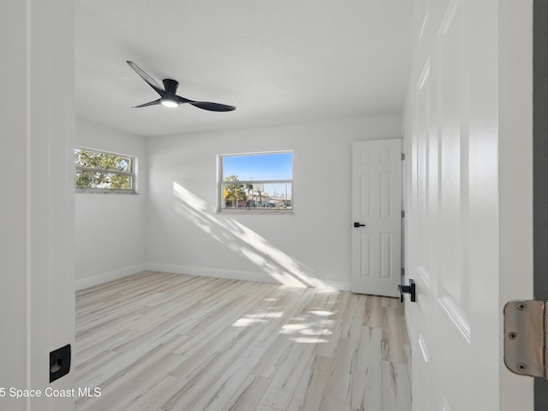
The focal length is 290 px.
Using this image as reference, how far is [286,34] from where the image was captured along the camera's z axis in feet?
6.78

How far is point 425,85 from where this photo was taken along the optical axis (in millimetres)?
811

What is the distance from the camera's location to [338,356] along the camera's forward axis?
2281 mm

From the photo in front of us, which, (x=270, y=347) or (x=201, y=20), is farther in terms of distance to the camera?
(x=270, y=347)

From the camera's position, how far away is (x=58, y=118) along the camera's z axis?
22.2 inches

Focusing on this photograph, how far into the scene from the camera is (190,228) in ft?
16.2

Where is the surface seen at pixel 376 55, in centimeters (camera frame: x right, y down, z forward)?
(84, -123, 235)

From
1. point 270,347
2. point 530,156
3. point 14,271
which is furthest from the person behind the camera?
point 270,347

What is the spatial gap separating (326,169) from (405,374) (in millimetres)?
2754

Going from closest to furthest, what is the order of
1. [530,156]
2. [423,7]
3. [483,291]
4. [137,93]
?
[530,156] → [483,291] → [423,7] → [137,93]

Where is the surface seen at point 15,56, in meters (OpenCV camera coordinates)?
(-0.44, -0.26, 0.50)

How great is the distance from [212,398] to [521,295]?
1.96m

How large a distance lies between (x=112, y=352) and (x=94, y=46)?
95.6 inches

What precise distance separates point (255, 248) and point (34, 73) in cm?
411

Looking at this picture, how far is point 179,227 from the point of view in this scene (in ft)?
16.4

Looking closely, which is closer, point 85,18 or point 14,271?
point 14,271

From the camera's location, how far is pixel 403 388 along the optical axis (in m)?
1.91

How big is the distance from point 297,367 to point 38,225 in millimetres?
2065

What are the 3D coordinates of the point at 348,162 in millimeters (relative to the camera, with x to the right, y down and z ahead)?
(1053, -613, 4066)

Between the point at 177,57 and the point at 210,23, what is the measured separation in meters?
0.58

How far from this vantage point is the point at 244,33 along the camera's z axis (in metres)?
2.06

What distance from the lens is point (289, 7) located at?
70.4 inches
